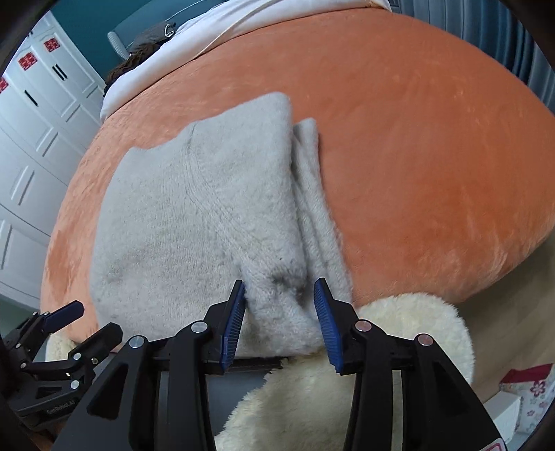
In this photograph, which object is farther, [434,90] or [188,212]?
[434,90]

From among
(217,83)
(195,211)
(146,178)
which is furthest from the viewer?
(217,83)

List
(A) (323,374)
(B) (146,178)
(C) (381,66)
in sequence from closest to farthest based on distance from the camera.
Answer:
(A) (323,374)
(B) (146,178)
(C) (381,66)

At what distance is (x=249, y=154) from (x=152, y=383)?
0.524 ft

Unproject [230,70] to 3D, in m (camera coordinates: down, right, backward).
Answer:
(-0.398, -0.120, -0.412)

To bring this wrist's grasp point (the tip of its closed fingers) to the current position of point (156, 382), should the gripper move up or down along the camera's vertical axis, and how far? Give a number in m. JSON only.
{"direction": "down", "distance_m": 0.021}

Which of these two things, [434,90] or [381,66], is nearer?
[434,90]

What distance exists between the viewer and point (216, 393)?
0.453 feet

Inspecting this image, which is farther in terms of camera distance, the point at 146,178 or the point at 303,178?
the point at 146,178

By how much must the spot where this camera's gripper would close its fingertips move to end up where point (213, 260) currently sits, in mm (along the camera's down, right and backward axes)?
(-18, -47, -14)

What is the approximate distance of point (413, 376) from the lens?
53 millimetres

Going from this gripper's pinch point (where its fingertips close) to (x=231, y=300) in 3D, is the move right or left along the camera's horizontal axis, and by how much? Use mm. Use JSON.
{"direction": "left", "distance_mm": 24}

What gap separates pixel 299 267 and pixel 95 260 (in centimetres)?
24.2

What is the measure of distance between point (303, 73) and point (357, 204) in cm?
28.7

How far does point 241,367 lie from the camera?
0.475ft

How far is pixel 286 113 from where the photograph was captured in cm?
17.1

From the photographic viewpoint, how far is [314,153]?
18.9 cm

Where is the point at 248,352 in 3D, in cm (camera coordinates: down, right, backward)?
(7.8, -2.0, -12.5)

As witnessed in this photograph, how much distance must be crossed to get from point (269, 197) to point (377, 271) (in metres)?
0.10

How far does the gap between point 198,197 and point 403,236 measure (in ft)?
0.55

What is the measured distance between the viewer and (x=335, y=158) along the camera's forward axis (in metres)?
0.20

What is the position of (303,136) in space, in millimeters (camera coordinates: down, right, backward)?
(-94, 24, -194)

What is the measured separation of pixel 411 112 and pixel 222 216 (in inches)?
10.21

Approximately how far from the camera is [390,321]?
0.403 feet

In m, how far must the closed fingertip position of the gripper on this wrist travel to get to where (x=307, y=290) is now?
0.02

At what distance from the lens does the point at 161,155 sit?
20.7cm

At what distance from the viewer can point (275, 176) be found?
14.5 centimetres
